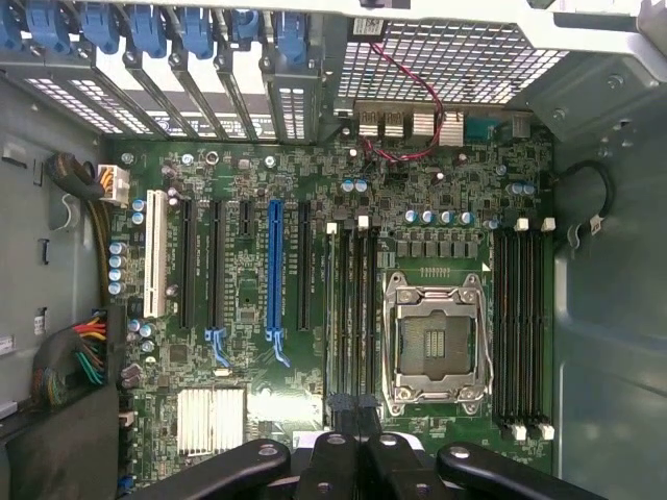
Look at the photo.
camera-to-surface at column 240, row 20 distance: 17 centimetres
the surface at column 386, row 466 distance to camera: 9 centimetres
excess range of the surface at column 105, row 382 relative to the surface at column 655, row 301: 4 centimetres
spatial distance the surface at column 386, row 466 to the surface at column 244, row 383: 22 centimetres
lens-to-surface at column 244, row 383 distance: 29 centimetres
